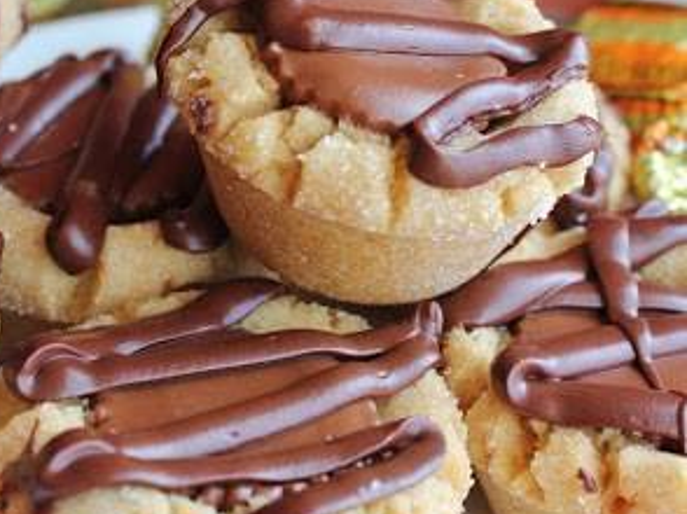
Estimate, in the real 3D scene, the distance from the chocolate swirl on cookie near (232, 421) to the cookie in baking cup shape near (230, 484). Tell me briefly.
approx 0.7 centimeters
